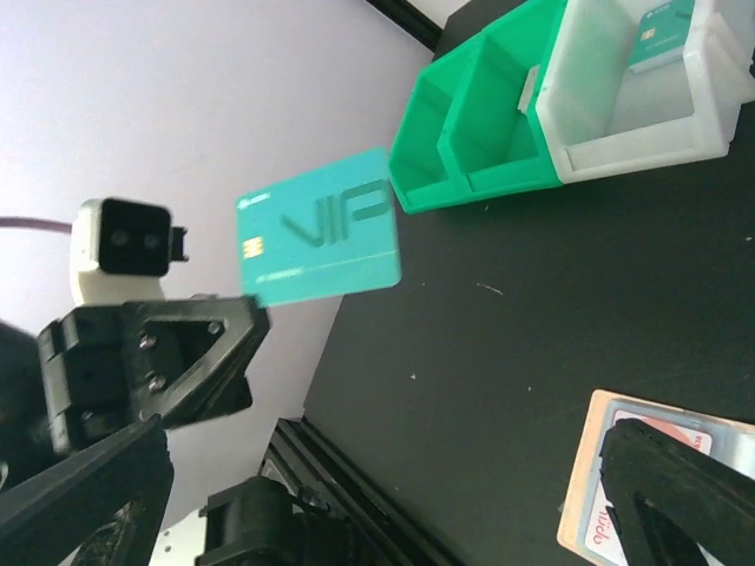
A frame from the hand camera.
Q1. gripper aperture needed for the teal credit card at (319, 238), in cm?
A1. 5.2 centimeters.

Q2. I want the one farther from the camera, the teal credit card at (319, 238) or the green bin.
A2. The green bin.

